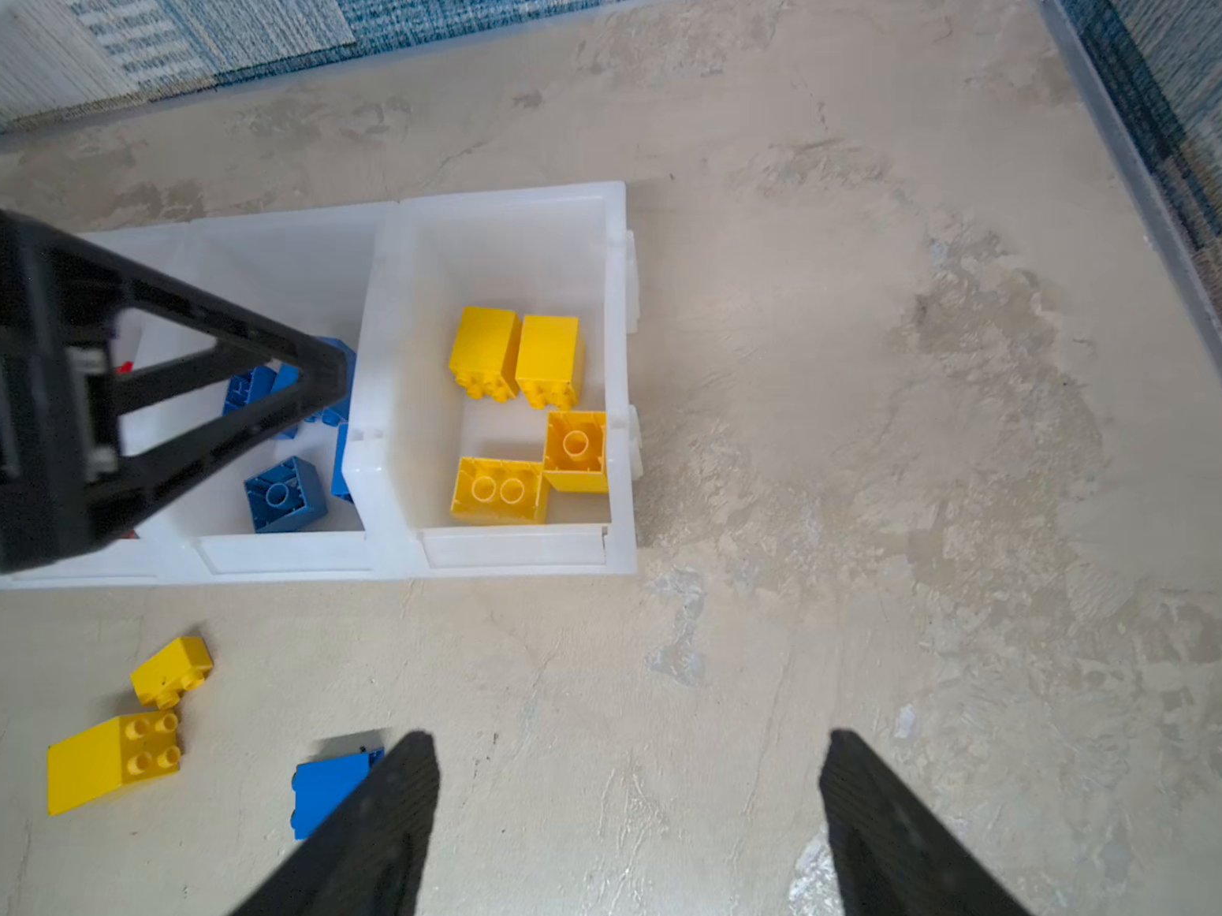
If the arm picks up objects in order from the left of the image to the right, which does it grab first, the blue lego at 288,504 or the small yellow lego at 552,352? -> The blue lego
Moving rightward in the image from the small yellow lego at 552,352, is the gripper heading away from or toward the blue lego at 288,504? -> Away from
